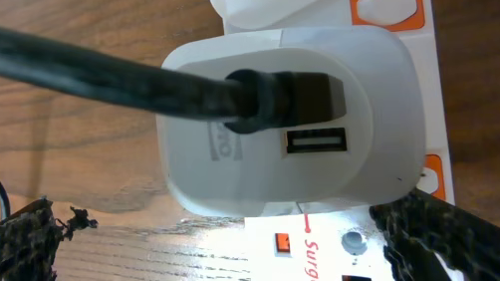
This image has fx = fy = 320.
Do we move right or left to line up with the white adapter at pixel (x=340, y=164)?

right

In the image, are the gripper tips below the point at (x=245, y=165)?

yes

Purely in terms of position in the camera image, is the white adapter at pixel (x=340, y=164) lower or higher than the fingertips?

higher

